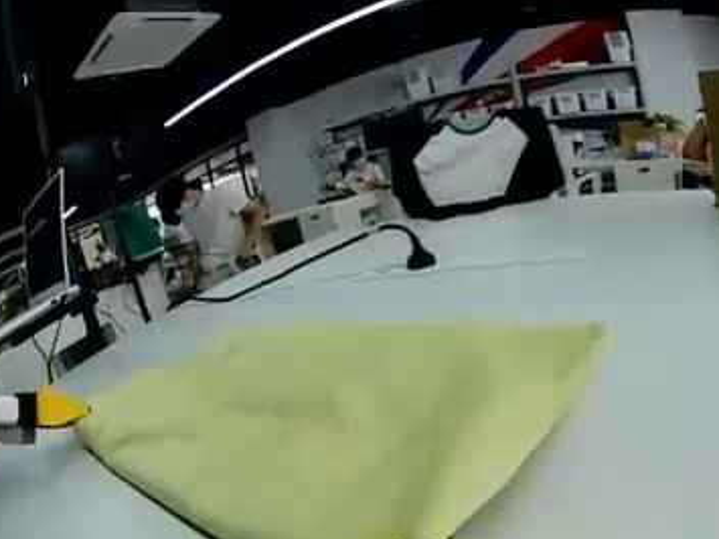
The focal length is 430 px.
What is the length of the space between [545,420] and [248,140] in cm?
735.6

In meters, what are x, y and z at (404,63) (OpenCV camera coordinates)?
(0.511, -2.866, 5.404)

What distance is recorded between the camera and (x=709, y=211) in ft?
1.714

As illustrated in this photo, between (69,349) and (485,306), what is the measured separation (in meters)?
2.294

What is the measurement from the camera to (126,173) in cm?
190.0

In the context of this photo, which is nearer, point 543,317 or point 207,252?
point 543,317

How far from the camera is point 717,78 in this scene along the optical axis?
0.487 meters

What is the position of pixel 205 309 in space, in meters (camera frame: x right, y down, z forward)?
(-0.266, 0.059, 0.702)

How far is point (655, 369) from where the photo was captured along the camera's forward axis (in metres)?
0.186

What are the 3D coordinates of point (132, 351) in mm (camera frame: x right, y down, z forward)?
(-346, 106, 573)

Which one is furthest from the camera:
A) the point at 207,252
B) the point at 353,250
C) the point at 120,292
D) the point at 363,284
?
the point at 207,252

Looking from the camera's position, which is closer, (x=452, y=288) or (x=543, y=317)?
(x=543, y=317)

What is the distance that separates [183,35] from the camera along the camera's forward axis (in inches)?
113.63

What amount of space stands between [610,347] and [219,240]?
8.179ft

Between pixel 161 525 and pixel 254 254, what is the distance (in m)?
2.534

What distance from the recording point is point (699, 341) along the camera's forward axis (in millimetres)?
196

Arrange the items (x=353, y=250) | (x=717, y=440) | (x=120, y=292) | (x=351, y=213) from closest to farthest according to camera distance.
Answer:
(x=717, y=440) → (x=353, y=250) → (x=120, y=292) → (x=351, y=213)

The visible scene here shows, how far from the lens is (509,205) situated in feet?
3.302

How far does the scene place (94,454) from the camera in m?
0.268

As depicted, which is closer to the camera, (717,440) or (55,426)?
(717,440)

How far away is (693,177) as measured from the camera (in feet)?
6.925

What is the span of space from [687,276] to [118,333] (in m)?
2.426

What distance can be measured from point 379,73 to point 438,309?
5.966 meters
